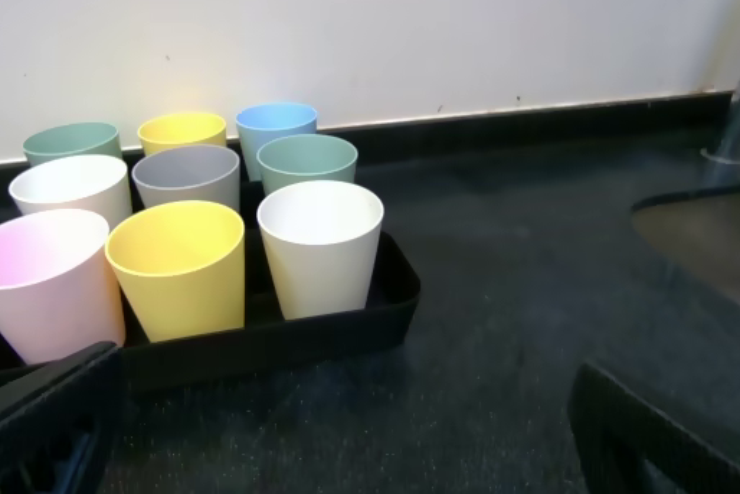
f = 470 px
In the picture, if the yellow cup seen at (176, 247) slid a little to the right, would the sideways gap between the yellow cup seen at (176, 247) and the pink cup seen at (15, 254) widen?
yes
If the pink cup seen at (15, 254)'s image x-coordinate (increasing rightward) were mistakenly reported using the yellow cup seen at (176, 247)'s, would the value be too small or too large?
too large
